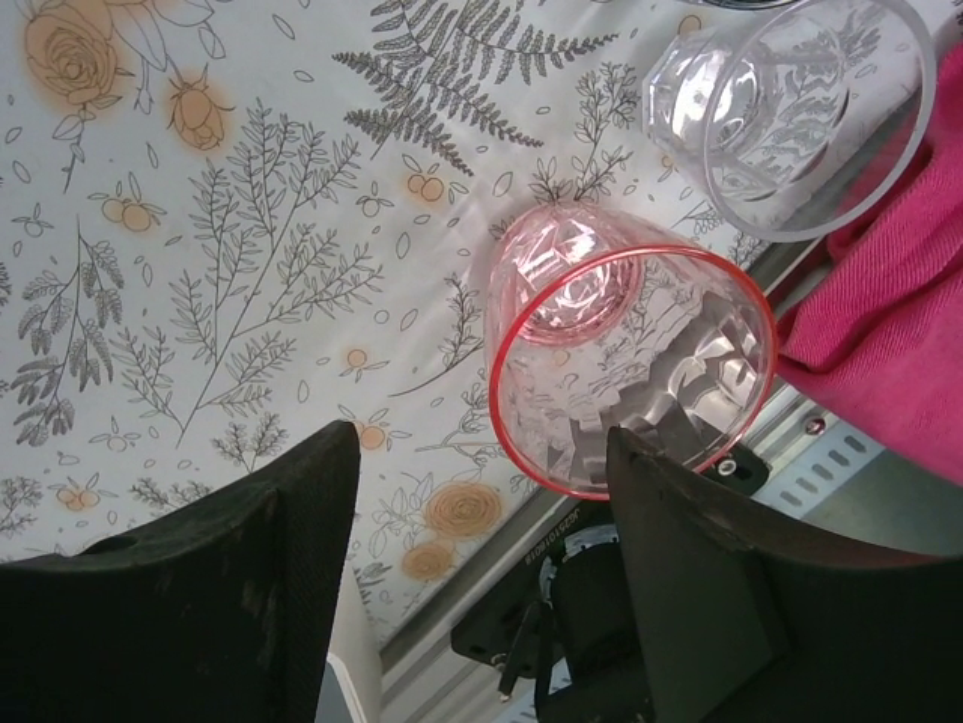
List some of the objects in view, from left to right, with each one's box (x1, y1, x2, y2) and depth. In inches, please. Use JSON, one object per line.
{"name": "white plastic object", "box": [316, 565, 382, 723], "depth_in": 10.7}
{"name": "clear drinking glass", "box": [643, 0, 937, 241], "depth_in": 8.8}
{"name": "pink cloth", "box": [779, 47, 963, 485], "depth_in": 9.1}

